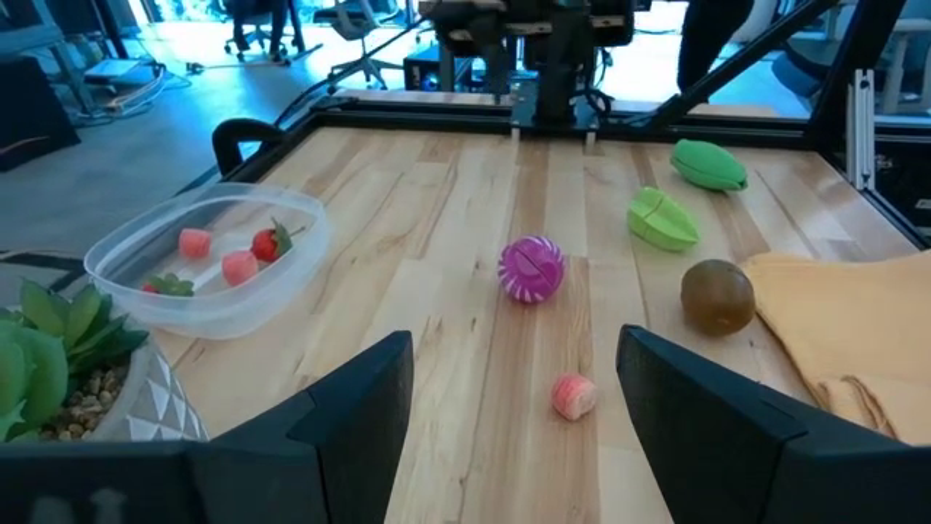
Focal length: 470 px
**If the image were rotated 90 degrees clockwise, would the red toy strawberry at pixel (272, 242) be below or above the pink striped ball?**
above

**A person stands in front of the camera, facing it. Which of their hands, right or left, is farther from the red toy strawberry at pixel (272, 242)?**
left

